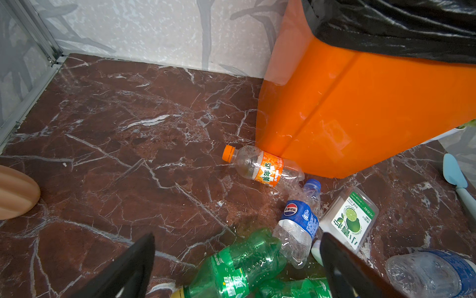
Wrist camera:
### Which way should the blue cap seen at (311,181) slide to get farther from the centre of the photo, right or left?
right

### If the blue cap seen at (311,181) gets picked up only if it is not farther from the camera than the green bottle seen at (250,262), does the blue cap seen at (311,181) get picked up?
no

